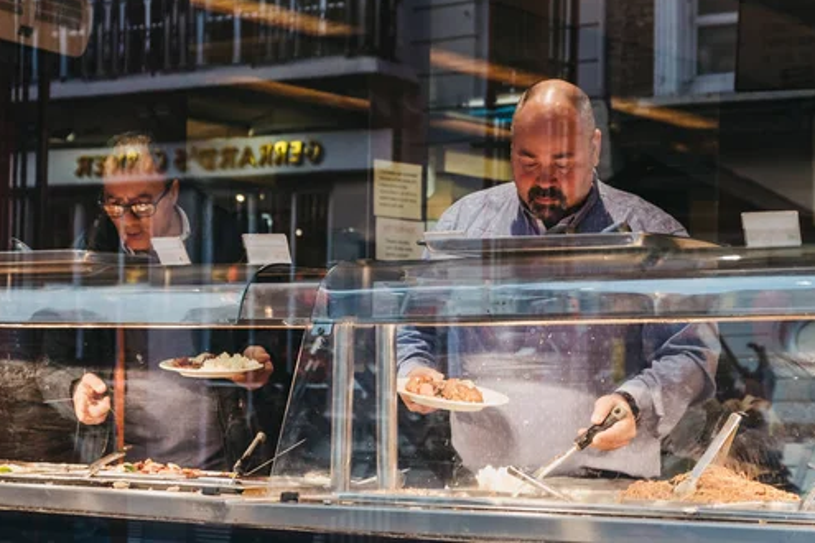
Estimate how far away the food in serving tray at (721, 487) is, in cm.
257.0
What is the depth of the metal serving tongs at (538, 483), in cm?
269.5
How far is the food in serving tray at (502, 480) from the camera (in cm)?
272.5
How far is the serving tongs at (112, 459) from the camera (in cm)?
329.7
